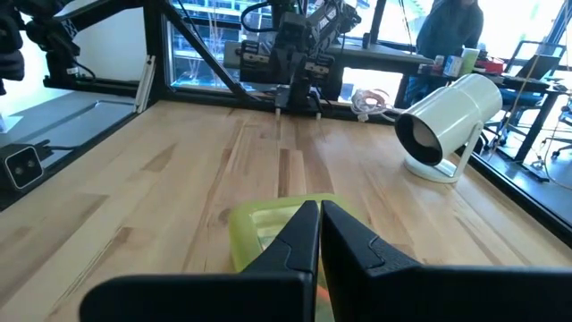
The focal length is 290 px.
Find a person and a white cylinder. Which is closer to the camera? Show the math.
Person: pixel (451, 26), depth ≈ 212.5 cm
White cylinder: pixel (447, 121), depth ≈ 44.9 cm
Depths: 44.9 < 212.5
Answer: white cylinder
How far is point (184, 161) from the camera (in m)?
0.480
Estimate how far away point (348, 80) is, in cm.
99.7
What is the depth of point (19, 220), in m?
0.319
